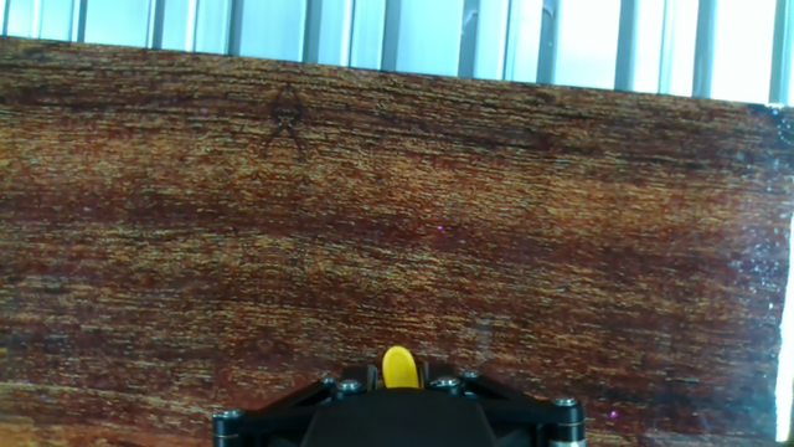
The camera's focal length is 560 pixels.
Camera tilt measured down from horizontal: 88°
